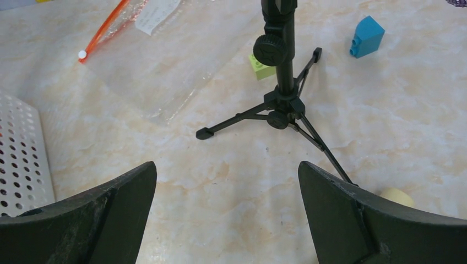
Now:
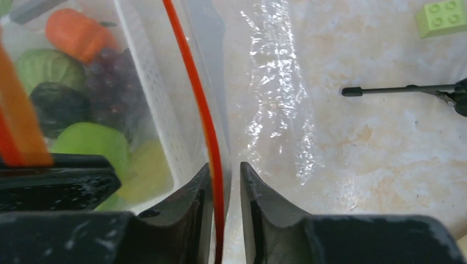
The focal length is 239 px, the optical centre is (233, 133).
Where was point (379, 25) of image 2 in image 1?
[224, 77]
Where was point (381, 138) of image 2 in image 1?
[238, 171]
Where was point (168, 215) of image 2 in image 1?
on the gripper
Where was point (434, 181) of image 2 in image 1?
[294, 203]
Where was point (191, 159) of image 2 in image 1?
hidden
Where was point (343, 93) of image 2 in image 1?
[197, 137]
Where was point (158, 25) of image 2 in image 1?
[52, 116]
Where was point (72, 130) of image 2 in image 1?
out of view
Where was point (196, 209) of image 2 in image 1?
on the gripper
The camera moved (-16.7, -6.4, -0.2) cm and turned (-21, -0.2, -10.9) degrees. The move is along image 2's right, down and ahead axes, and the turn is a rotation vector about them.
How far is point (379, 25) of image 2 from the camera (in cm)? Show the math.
Same point in image 1: (224, 77)
Lens distortion: small
With the camera's turn undone = (224, 77) rotated by (21, 0.2, 10.9) degrees = (245, -30)
Disparity in x = 245 − 379 = -134 px
Pixels from centre = 245 − 233 = 12 px
Depth = (focal length × move right − pixels from centre × move ahead) / disparity = (239 × (-16.7) − 12 × (-0.2)) / (-134) = (-3991.3 − (-2.4)) / (-134) = -3988.9 / (-134) = 29.8 cm
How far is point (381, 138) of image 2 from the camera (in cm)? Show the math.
Same point in image 1: (238, 171)
Lens distortion: small
With the camera's turn undone = (238, 171) rotated by (21, 0.2, 10.9) degrees = (240, 83)
Disparity in x = 240 − 381 = -141 px
Pixels from centre = 240 − 233 = 7 px
Depth = (focal length × move right − pixels from centre × move ahead) / disparity = (239 × (-16.7) − 7 × (-0.2)) / (-141) = (-3991.3 − (-1.4)) / (-141) = -3989.9 / (-141) = 28.3 cm
